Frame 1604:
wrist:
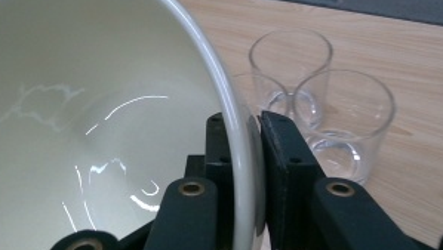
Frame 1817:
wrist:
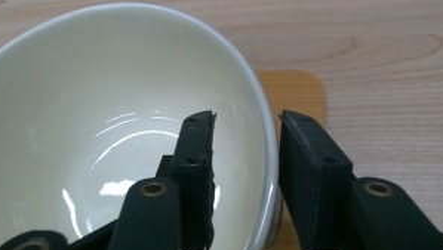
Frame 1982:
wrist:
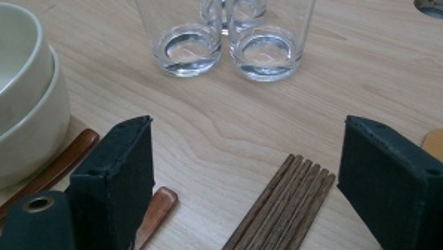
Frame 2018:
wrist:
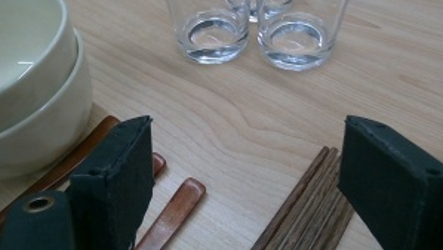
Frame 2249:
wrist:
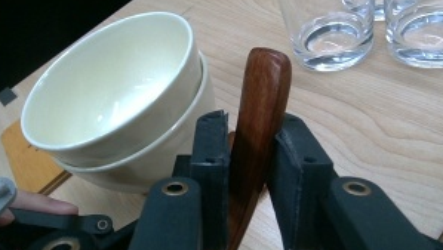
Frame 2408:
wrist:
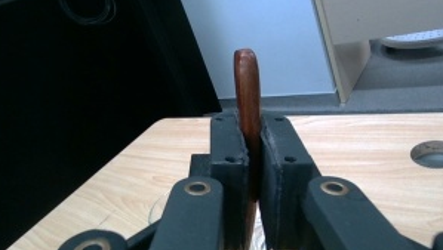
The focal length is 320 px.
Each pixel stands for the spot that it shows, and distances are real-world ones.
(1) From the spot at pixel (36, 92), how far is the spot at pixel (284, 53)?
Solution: Best guess: 1.173 metres.
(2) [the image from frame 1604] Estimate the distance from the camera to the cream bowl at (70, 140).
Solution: Close to 0.172 metres.
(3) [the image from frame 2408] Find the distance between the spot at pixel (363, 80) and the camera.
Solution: Roughly 1.743 metres from the viewpoint.
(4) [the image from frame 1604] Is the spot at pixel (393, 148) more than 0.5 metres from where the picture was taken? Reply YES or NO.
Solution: NO
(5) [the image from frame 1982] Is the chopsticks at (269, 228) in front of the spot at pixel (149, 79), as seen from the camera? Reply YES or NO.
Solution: YES
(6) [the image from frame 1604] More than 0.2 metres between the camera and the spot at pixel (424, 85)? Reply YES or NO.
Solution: YES
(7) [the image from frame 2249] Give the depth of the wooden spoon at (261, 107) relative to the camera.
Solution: Estimated at 0.089 metres.
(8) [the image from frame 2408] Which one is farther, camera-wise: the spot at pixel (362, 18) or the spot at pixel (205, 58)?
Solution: The spot at pixel (205, 58) is further away.
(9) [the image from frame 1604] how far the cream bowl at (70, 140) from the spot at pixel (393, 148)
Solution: Around 0.273 metres, point to point.
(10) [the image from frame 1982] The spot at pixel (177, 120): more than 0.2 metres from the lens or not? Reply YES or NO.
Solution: YES
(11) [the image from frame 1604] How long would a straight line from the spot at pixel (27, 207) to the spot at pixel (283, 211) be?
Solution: It comes to 0.144 metres.
